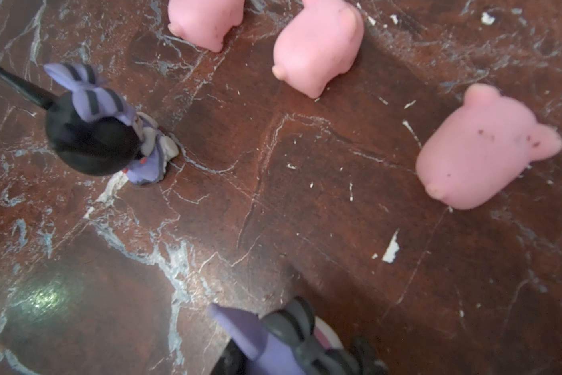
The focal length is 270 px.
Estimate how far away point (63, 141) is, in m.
0.101
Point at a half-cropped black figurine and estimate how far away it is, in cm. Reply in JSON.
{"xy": [106, 138], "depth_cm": 10.5}
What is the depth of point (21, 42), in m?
0.187
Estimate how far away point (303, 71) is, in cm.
11.7
